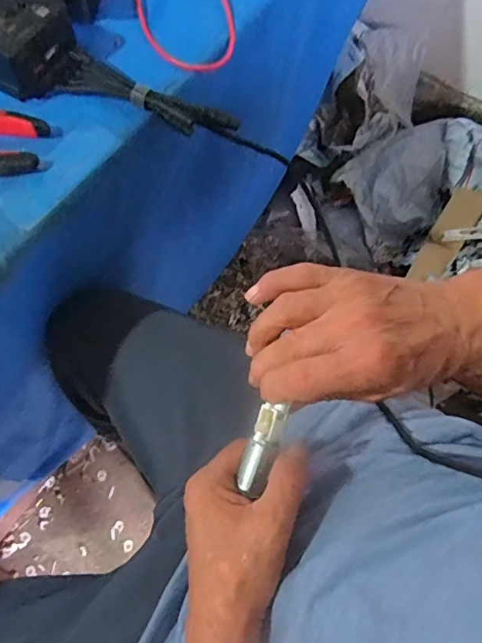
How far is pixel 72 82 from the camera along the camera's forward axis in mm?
448

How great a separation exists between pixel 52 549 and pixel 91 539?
0.229 ft

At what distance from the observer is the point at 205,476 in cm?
31.3

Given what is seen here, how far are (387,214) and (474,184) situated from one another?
167 millimetres

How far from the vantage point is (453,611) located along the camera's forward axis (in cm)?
22.5

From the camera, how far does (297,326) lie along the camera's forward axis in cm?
30.3

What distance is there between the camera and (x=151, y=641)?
1.160 ft

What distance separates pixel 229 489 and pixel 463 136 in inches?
34.22

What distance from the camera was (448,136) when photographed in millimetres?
946

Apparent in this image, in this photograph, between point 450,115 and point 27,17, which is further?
point 450,115

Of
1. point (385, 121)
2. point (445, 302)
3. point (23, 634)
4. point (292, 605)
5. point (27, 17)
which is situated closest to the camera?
point (292, 605)

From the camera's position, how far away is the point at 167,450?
18.73 inches

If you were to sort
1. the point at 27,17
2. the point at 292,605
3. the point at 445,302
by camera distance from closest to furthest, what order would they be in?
the point at 292,605 < the point at 445,302 < the point at 27,17

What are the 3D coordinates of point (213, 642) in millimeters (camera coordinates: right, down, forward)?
(-15, 173, 261)

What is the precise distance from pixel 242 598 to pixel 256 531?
36 millimetres

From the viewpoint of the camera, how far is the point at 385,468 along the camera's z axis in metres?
0.33

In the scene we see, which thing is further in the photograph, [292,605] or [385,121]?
[385,121]

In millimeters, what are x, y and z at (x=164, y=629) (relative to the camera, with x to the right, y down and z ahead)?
(-56, 225, 355)

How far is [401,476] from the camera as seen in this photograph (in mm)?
316

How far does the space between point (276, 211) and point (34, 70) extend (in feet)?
1.83

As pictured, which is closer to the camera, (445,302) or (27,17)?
(445,302)

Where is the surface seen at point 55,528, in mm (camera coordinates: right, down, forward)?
(-332, 371, 879)

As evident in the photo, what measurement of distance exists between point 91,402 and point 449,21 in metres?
0.84
